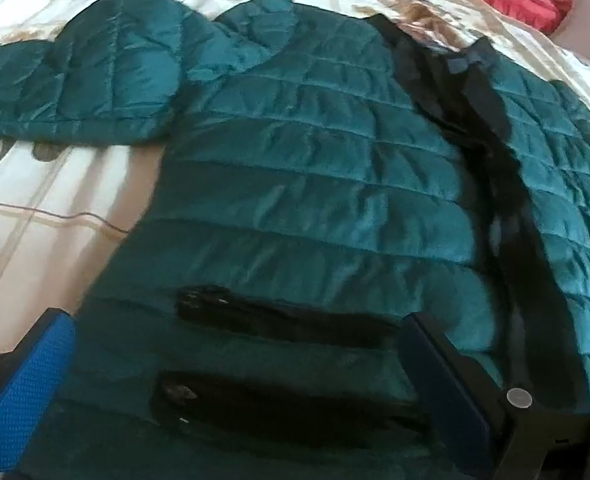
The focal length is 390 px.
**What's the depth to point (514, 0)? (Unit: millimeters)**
777

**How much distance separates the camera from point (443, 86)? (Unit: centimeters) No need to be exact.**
31

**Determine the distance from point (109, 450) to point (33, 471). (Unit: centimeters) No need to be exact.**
4

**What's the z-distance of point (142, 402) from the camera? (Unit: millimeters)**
138

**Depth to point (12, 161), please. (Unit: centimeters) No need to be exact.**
23

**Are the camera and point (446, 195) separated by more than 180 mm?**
Yes.

